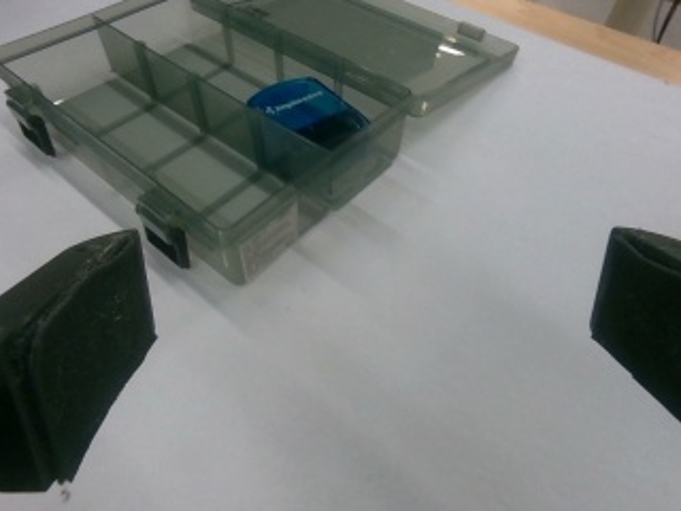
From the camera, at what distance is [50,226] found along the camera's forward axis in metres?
0.23

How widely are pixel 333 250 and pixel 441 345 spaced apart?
0.07 meters

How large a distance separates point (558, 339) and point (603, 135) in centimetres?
15.8

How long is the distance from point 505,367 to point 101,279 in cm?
15.7

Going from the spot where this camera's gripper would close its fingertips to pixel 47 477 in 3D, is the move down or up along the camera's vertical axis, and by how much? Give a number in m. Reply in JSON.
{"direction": "down", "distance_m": 0.024}

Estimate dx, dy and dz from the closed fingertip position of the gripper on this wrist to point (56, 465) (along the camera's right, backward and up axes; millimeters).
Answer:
(-47, 50, -22)

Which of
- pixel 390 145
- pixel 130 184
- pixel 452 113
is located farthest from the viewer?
pixel 452 113

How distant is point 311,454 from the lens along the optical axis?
0.532 feet

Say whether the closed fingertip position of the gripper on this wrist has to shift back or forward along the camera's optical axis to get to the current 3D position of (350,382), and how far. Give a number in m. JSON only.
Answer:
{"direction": "forward", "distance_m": 0.067}

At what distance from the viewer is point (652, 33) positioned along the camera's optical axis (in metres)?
1.33

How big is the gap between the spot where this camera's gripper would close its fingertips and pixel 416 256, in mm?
114

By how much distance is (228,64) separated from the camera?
0.32 metres

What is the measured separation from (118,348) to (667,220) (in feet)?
0.86

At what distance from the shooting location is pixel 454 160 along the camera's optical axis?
268 millimetres

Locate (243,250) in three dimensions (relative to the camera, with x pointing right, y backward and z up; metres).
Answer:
(-0.040, -0.189, 0.002)

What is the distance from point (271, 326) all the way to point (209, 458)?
56 millimetres

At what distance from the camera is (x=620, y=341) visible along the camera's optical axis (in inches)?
3.30

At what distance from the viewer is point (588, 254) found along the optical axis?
0.22 metres

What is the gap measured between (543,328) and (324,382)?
0.312 feet

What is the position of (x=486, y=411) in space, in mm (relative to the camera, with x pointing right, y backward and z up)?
(54, -172, -58)

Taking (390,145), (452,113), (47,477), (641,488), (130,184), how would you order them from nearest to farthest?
(47,477), (641,488), (130,184), (390,145), (452,113)

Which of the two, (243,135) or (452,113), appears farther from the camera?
(452,113)

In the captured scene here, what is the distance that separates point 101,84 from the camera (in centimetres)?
30.5

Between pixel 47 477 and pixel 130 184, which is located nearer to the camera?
pixel 47 477

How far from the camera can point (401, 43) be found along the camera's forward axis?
34.2 centimetres

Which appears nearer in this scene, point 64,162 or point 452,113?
point 64,162

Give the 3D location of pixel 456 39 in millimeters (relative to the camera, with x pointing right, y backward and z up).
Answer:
(86, -344, 161)
